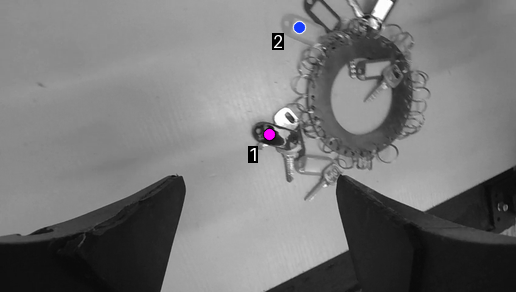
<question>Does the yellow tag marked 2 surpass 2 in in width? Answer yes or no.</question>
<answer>no</answer>
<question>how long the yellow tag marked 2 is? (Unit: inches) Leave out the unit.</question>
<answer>1.7</answer>
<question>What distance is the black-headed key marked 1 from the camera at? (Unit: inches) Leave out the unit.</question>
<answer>10.6</answer>
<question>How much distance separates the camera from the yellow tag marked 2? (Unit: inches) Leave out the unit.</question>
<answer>10.6</answer>
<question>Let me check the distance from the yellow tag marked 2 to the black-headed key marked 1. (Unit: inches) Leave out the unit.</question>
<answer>4.5</answer>
